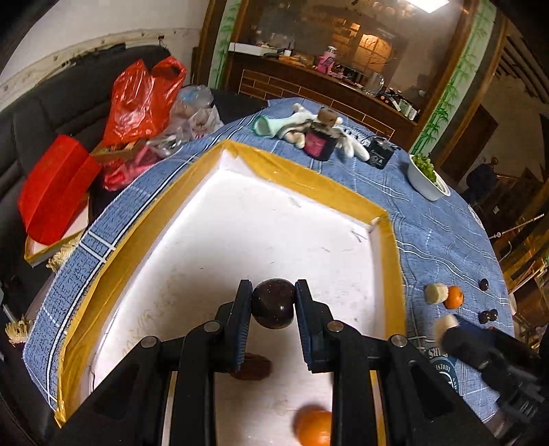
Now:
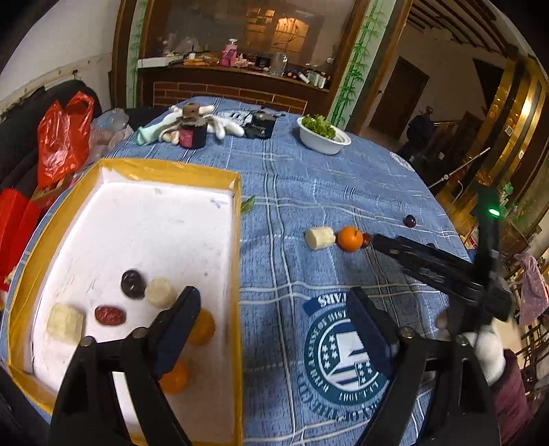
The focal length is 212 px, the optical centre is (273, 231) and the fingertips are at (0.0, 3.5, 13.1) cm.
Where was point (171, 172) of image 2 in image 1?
[314, 185]
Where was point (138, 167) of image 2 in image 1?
[276, 166]
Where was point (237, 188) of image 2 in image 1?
[387, 229]
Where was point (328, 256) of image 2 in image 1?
[437, 311]
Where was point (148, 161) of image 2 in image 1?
[287, 162]
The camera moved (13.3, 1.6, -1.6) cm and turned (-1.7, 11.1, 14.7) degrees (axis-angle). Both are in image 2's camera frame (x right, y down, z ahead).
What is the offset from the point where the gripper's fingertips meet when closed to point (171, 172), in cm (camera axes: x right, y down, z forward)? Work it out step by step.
Match in image 1: (314, 185)
Lens distortion: too large to triangulate
Estimated depth ≈ 26.9 cm
Right of the camera ≈ -14.7 cm
Down from the camera ≈ -8.4 cm
Offset = (right, down, depth) − fingertips = (-14.7, -8.4, 26.9) − (0.0, 3.5, 13.1) = (-14.7, -11.9, 13.8) cm
Between the fingers? no
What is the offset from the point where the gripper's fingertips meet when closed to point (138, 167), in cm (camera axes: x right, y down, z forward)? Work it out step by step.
Match in image 1: (276, 166)
Lens distortion: too large to triangulate
Estimated depth ≈ 25.3 cm
Right of the camera ≈ -19.7 cm
Down from the camera ≈ -9.3 cm
Offset = (right, down, depth) − fingertips = (-19.7, -9.3, 25.3) − (0.0, 3.5, 13.1) = (-19.7, -12.8, 12.2) cm
Between the fingers? no
